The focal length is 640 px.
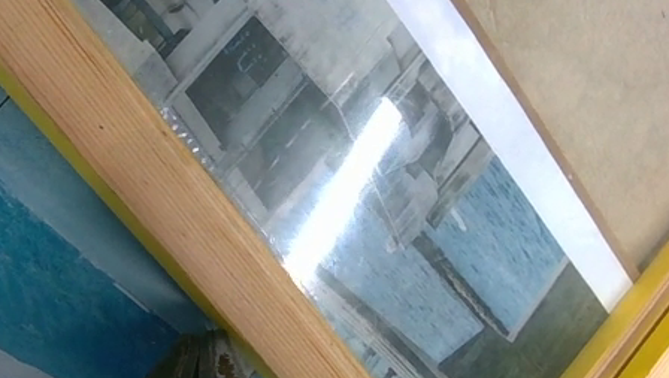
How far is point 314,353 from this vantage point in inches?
5.53

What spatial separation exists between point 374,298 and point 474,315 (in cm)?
3.7

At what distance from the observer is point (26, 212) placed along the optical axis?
124 millimetres

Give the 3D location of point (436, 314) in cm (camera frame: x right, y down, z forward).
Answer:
(2.8, 3.6, 18.5)

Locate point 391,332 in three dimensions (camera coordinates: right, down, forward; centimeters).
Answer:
(1.5, 3.9, 17.7)

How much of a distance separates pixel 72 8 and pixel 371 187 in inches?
3.40

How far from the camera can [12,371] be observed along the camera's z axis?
0.124 metres

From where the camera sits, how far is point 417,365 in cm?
18.3

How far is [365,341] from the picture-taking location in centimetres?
17.2

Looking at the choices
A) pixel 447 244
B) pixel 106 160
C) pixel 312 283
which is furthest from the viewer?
pixel 447 244

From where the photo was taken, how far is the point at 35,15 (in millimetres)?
106

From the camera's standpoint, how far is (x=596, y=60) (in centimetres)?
21.5

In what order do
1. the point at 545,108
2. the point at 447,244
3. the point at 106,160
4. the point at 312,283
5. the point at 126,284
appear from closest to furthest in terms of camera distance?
the point at 106,160 → the point at 126,284 → the point at 312,283 → the point at 447,244 → the point at 545,108

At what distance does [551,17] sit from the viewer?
20.3cm

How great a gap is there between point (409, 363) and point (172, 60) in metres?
0.104

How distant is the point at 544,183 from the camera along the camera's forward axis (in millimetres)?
203

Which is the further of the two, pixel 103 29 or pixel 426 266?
pixel 426 266

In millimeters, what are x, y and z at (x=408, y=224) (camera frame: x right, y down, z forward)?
(19, 10, 176)

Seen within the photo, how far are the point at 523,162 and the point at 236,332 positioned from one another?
10.5 cm

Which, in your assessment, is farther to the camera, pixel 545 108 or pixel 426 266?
pixel 545 108

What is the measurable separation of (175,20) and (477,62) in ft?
0.282

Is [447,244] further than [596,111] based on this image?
No
